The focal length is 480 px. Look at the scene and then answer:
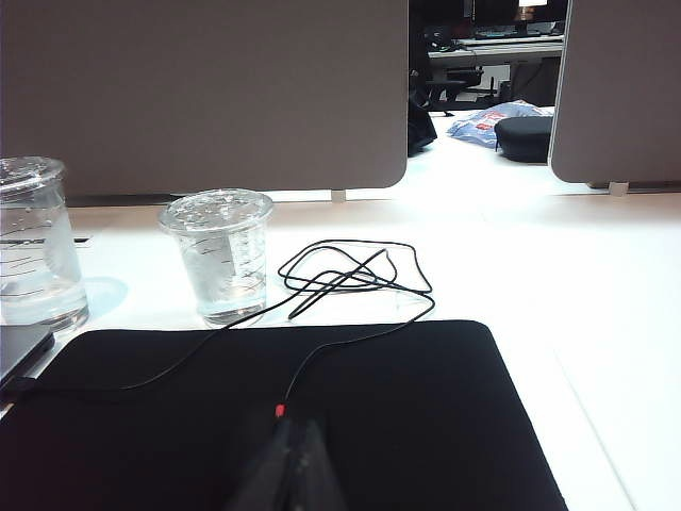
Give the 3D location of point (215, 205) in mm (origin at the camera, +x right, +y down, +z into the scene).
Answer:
(-110, -40, 408)

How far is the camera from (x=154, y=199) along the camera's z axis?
30.26 inches

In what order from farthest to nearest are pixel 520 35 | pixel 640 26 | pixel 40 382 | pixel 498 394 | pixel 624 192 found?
pixel 520 35
pixel 624 192
pixel 640 26
pixel 40 382
pixel 498 394

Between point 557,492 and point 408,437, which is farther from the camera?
point 408,437

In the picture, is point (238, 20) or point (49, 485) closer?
point (49, 485)

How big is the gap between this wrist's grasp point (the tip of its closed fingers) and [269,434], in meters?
0.23

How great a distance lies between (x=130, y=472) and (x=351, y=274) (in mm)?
277

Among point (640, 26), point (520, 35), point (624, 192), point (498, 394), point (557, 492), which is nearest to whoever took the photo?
point (557, 492)

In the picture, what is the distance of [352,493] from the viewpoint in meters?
0.27

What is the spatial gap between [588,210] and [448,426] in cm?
45.0

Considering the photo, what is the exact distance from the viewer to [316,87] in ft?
2.07

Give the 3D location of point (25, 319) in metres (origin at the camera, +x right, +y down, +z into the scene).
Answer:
(-0.279, 0.057, 0.421)

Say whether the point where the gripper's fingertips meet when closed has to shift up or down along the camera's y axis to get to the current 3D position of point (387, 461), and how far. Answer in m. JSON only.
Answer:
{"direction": "down", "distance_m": 0.084}

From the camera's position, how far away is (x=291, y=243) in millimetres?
591

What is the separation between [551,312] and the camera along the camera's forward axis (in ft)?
1.40

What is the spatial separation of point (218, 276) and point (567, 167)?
1.695 ft

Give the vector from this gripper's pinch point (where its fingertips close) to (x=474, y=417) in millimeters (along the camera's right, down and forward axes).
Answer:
(91, 68, 215)

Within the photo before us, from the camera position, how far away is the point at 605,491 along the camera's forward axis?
264mm

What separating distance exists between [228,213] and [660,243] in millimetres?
466

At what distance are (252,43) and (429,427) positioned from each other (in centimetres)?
51.0

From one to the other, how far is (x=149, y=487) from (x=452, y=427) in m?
0.18

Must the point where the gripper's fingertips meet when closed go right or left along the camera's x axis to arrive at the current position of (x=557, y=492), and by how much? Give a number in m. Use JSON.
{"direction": "right", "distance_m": 0.121}

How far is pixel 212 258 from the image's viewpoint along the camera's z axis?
39.1 cm

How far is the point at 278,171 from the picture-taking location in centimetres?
69.6

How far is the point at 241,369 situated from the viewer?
1.210ft

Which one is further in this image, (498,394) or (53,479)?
(498,394)

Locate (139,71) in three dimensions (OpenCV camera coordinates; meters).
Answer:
(-0.271, -0.239, 0.637)
